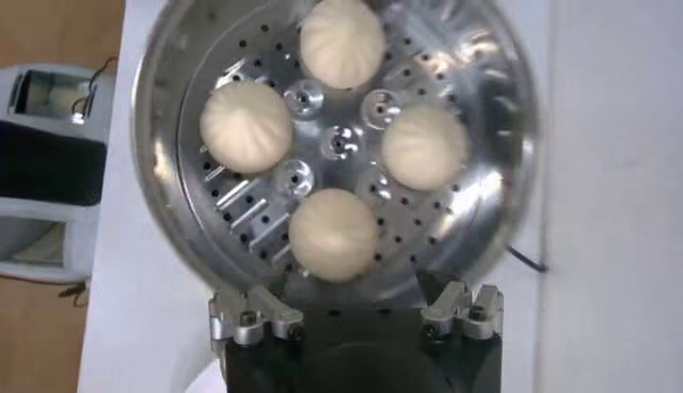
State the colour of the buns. The buns are a creamy white.
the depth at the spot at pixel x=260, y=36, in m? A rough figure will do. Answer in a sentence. The picture puts the spot at pixel x=260, y=36 at a depth of 0.32 meters.
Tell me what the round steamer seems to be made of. Shiny metal, likely stainless steel
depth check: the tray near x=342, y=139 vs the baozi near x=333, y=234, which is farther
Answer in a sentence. Of the tray near x=342, y=139 and the baozi near x=333, y=234, the one farther from the camera is the tray.
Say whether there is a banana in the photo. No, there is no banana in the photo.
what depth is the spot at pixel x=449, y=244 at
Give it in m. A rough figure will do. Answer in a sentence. Relative to the camera, the spot at pixel x=449, y=244 sits at a depth of 0.31 meters.
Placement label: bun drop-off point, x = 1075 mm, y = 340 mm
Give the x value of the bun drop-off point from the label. The x value of the bun drop-off point is 1075 mm.
